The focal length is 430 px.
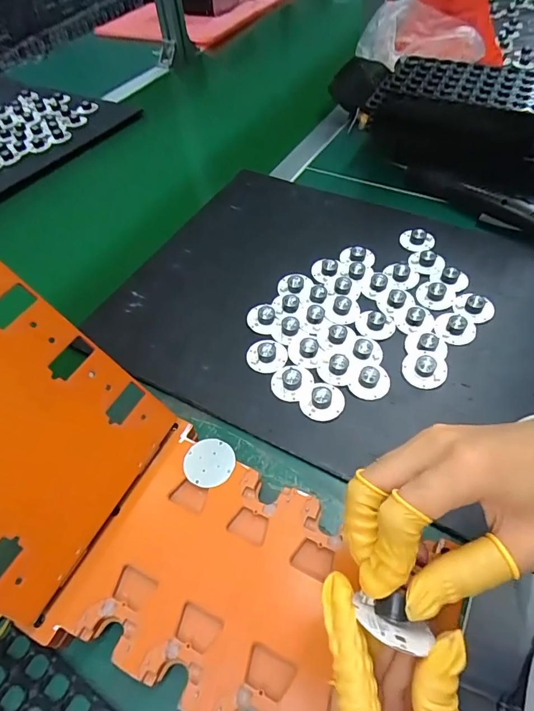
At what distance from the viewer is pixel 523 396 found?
0.383 meters

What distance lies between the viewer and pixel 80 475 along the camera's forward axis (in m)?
0.295

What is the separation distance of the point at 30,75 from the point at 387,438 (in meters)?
1.200

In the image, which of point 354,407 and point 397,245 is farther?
point 397,245

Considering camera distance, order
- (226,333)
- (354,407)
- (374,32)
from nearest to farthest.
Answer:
(354,407) < (226,333) < (374,32)

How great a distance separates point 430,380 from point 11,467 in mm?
337

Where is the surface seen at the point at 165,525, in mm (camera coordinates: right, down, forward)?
(-73, 122, 307)

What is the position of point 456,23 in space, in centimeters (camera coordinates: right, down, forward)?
(29.7, -52.2, 67.0)

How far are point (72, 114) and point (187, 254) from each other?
49.5cm

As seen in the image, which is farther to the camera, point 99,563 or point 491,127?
point 491,127

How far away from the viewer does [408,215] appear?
0.545 meters

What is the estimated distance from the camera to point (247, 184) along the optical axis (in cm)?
59.1

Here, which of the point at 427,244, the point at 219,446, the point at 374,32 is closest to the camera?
the point at 219,446

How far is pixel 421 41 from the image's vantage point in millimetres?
716

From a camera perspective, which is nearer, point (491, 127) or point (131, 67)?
point (491, 127)

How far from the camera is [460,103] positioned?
1.570ft

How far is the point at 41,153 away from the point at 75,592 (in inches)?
27.87

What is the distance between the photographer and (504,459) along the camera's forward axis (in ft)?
0.621

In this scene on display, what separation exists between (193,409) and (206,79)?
1.002 m

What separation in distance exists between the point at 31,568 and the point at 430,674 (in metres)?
0.232

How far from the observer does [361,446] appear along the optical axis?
0.363 metres

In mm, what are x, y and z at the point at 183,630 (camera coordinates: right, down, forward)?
(-52, 173, 268)

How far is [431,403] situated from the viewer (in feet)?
1.256
